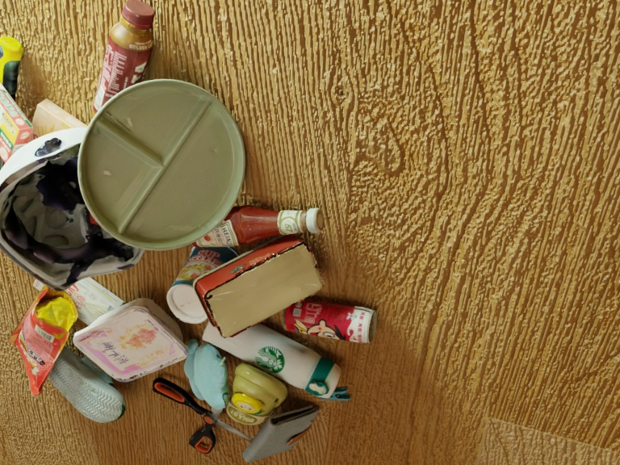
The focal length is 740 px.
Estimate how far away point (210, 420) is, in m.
1.346
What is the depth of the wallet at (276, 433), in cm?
127.3
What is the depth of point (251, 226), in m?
1.028
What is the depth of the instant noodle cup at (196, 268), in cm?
112.7
